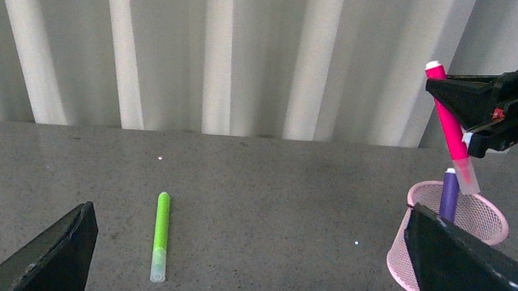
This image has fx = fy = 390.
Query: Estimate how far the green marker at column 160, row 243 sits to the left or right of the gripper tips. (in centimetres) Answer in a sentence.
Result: I need to move sideways to line up with the green marker at column 160, row 243, and the move is 6.9 cm left.
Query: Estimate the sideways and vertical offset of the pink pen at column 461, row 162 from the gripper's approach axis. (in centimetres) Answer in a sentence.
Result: The in-plane displacement from the gripper axis to the pink pen at column 461, row 162 amounts to 22.8 cm right and 13.1 cm down.
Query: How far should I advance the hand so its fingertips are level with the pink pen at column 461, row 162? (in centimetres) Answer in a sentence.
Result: The approach depth from the fingertips to the pink pen at column 461, row 162 is about 22.4 cm.
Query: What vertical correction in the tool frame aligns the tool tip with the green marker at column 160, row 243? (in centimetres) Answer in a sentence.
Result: In the eye-in-hand camera, the up/down gap between the gripper's aim and the green marker at column 160, row 243 is 25.9 cm down.
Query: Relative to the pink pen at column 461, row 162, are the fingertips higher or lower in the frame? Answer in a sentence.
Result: The fingertips are lower in the frame.
